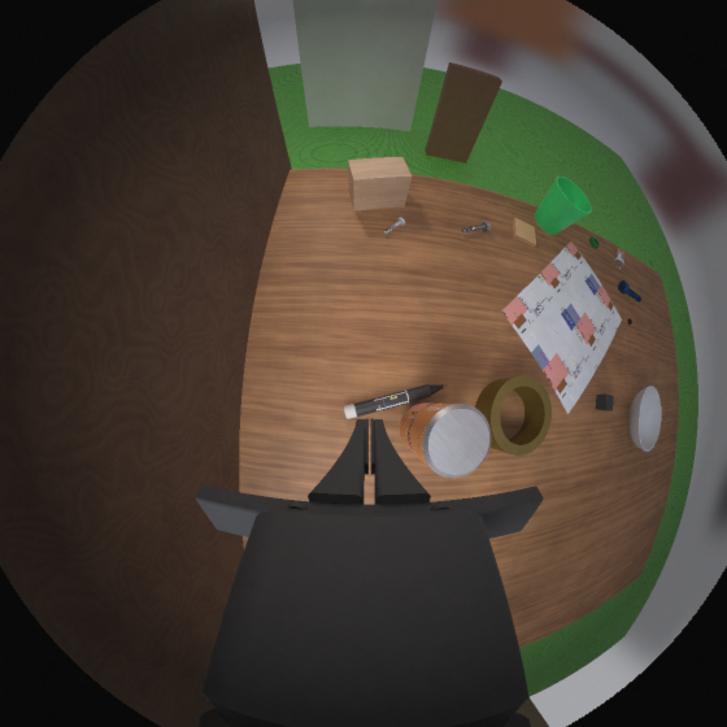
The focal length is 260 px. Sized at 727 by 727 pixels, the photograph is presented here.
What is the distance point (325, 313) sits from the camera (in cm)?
33.9

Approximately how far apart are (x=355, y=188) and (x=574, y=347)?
443mm

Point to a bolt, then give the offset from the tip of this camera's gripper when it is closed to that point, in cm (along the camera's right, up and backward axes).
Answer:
(399, 222), offset (5.2, 24.1, -24.9)

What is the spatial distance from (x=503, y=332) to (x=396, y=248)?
202mm

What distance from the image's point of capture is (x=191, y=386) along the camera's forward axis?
203 mm

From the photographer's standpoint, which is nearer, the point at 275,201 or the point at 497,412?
the point at 497,412

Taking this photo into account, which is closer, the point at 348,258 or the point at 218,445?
the point at 218,445

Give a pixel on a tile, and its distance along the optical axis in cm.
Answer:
(523, 233), 36.4 cm

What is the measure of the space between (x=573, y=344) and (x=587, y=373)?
2.43 inches

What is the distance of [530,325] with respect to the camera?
1.142 ft

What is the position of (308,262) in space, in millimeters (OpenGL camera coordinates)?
(-80, 146, -350)

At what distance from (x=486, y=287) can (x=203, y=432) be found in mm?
419

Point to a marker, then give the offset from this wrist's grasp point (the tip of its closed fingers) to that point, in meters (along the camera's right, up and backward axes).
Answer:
[391, 400], offset (0.031, -0.020, -0.205)

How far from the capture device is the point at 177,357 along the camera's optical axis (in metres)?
0.18

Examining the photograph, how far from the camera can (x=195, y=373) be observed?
8.25 inches

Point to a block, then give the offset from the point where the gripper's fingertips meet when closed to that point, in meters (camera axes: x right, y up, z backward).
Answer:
(378, 182), offset (0.019, 0.284, -0.202)

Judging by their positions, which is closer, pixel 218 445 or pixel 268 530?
pixel 268 530

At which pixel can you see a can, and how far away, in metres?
(447, 436), 0.202 metres

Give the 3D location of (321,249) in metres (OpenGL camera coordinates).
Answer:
(-0.062, 0.167, -0.353)

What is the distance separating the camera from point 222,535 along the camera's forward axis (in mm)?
235

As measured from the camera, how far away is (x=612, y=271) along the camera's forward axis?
0.38 metres

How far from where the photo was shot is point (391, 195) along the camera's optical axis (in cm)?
33.9
